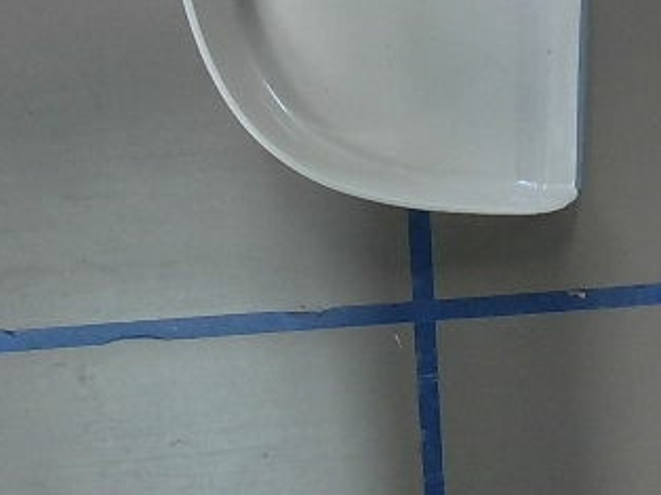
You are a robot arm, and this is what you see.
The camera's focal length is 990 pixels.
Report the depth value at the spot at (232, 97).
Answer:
around 375 mm
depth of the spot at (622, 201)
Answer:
around 437 mm
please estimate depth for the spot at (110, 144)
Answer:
around 435 mm
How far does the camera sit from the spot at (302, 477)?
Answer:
around 459 mm
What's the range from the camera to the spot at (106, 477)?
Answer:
around 459 mm
